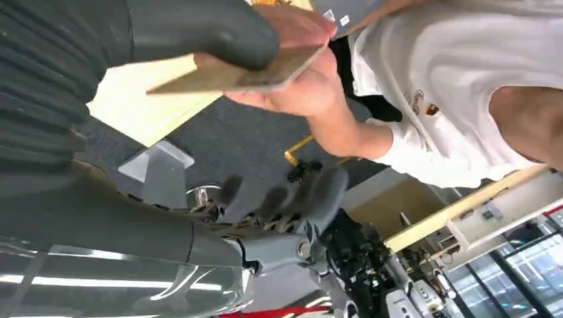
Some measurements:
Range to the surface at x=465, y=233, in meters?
2.436 m, roughly.
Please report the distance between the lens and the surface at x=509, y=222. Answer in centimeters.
Somewhere near 237.9 cm.
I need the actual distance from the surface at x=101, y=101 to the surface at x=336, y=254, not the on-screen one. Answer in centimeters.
Roughly 168.5 cm.
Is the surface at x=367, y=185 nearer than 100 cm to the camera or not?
No
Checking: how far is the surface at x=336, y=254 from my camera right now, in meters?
Depth: 1.857 m.
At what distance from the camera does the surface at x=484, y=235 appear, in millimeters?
I'd estimate 2400 mm.
